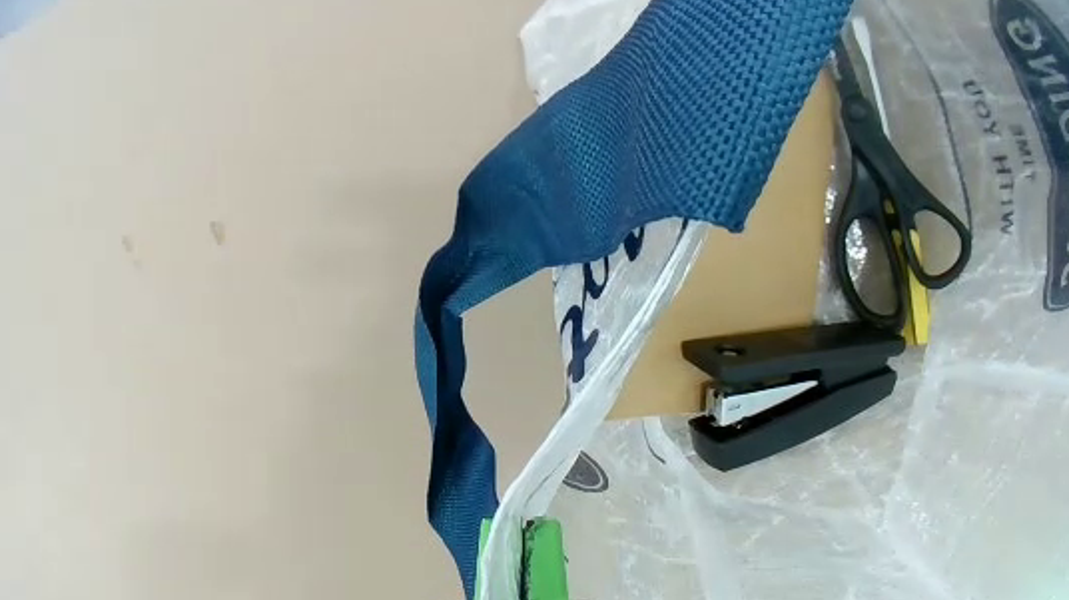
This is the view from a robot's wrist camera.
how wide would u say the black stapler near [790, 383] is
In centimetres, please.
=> 5.3
